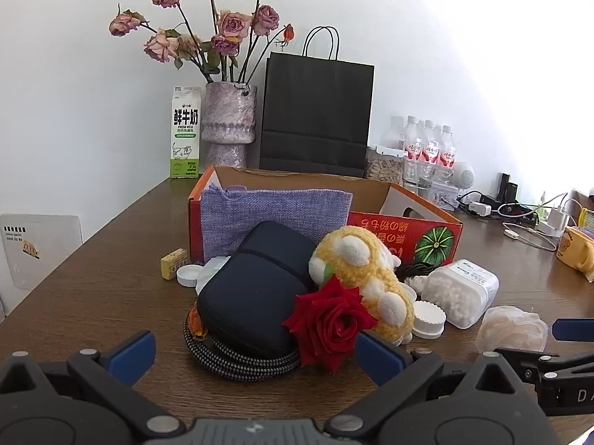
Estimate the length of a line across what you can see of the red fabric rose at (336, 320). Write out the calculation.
Real size ≈ 4.9 cm
Edge pixels: (297, 344), (363, 305)
Size in the image = sqrt((363 - 297)^2 + (344 - 305)^2) = 77 px
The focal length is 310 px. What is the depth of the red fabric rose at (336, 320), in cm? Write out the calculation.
Distance = focal length * real size / size in the image = 310 * 4.9 / 77 = 19.7 cm
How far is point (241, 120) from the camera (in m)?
0.68
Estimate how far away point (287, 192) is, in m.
0.28
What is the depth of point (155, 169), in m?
0.84
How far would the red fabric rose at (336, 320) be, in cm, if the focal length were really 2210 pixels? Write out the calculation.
Distance = focal length * real size / size in the image = 2210 * 4.9 / 77 = 140.6 cm
